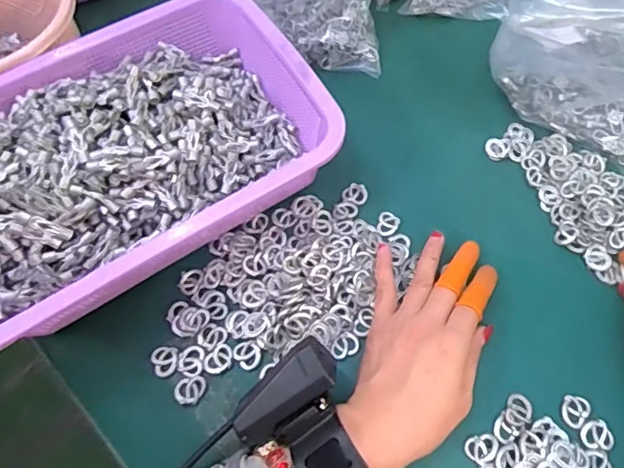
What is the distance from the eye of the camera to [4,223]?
395 mm

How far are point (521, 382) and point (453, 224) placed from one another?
132 mm

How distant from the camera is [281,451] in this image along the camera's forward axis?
0.341 meters

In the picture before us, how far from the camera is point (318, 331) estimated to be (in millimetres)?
398

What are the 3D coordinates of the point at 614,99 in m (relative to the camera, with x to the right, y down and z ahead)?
(0.272, -0.121, 0.420)

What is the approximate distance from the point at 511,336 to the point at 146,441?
0.272m

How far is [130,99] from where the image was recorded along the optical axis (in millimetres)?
408

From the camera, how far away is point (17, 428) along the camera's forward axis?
1.162 meters

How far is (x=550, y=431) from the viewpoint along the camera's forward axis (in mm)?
351

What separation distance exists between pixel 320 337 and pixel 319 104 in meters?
0.177

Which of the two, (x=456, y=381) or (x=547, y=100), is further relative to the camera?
(x=547, y=100)

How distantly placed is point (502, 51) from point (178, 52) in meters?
0.294

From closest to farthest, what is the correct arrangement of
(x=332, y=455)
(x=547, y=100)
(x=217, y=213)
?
(x=332, y=455) → (x=217, y=213) → (x=547, y=100)

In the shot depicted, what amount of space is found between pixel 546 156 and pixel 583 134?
45 mm

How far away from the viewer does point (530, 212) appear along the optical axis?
41.9 centimetres

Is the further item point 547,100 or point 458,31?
point 458,31

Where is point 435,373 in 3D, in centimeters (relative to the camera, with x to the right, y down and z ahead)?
(8.1, 8.9, 33.9)

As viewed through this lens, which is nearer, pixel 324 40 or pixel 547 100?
pixel 547 100

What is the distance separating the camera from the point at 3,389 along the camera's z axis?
1192mm

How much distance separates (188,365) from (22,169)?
186 mm

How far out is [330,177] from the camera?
45.4 cm

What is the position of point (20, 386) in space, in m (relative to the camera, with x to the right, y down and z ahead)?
(-0.574, 0.296, 1.187)

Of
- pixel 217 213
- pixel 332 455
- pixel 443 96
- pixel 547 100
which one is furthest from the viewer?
pixel 443 96
